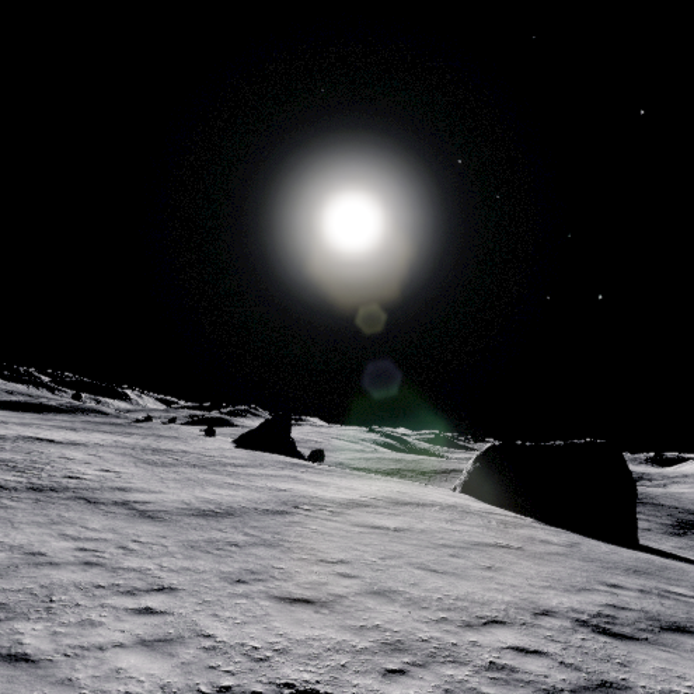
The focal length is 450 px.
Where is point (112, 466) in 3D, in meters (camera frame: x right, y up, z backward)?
(-12.87, -6.78, -25.83)

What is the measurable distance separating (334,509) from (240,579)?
31.8 feet

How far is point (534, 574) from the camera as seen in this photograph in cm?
1122

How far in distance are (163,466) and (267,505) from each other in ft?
42.1

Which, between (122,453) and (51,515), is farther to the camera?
(122,453)

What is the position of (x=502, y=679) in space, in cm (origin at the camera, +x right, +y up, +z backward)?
(207, -442, -577)

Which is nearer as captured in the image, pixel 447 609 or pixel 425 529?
pixel 447 609

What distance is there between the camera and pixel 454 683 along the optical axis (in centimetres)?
559

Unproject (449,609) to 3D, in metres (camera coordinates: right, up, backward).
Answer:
(1.93, -4.92, -8.20)

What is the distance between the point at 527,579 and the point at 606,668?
453cm

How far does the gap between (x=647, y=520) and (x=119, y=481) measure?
67.8 m

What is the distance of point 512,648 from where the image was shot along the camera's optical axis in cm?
672

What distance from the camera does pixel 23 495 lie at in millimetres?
15879

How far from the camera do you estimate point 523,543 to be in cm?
1510

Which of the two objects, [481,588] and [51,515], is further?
[51,515]

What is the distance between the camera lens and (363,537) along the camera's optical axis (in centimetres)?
1361

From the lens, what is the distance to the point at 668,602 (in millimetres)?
9984

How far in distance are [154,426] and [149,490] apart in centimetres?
5724

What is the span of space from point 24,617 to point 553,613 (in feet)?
29.1

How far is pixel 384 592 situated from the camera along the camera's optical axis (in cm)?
888

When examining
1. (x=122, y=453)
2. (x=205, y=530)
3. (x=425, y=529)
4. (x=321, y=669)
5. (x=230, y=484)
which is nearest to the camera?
(x=321, y=669)

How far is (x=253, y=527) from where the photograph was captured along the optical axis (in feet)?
45.1

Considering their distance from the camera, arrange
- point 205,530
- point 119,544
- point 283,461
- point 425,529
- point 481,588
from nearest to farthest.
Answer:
point 481,588 → point 119,544 → point 205,530 → point 425,529 → point 283,461
